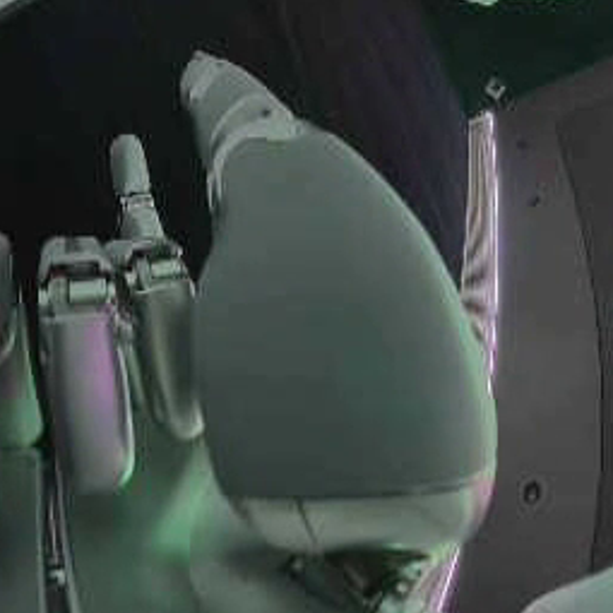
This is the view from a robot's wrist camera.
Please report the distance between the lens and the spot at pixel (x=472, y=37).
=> 83.3 inches or so.
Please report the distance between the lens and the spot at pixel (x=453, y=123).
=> 81.5 inches or so.
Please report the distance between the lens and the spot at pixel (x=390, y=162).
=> 49.8 inches or so.
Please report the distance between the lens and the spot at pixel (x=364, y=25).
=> 49.3 inches or so.
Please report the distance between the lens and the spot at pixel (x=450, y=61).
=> 85.9 inches or so.
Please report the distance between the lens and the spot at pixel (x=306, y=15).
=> 37.0 inches or so.
